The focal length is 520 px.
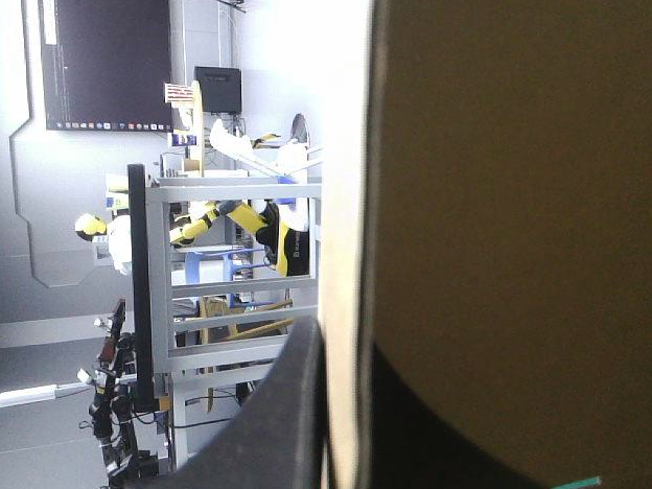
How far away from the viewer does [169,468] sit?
2.156 metres

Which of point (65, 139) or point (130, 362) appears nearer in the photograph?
point (130, 362)

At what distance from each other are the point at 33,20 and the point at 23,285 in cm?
274.7

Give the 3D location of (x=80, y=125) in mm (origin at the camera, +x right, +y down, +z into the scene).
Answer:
(-2585, -1256, 5428)

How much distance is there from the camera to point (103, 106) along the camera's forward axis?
547.0 cm

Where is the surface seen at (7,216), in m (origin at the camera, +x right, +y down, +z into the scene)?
(-3.303, -0.292, 5.395)

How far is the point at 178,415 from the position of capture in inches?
75.78

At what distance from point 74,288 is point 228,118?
2559 millimetres

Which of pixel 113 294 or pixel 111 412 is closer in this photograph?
pixel 111 412

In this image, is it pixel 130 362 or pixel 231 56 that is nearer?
pixel 130 362

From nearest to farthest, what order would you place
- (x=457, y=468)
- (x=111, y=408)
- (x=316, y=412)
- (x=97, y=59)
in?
1. (x=457, y=468)
2. (x=316, y=412)
3. (x=111, y=408)
4. (x=97, y=59)

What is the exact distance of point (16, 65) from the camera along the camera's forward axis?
16.839 ft

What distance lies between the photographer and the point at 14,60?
511.7 cm

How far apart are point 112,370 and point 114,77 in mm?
4498

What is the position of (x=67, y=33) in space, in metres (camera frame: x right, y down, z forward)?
(-2.641, -2.157, 5.217)

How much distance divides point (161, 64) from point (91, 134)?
1.065 meters

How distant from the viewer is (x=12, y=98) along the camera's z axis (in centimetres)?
517.5

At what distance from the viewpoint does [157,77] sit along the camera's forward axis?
18.326 ft

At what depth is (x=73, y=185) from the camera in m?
5.545

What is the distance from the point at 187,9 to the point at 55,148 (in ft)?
6.724

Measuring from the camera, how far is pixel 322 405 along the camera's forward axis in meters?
0.098

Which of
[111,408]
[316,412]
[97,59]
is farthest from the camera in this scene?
[97,59]

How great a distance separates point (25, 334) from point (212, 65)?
3561 millimetres
